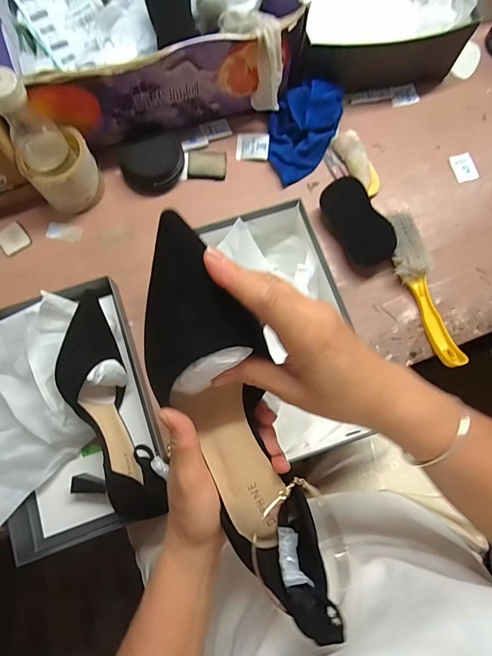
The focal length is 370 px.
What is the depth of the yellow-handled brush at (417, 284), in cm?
52.1
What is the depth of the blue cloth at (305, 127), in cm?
56.4
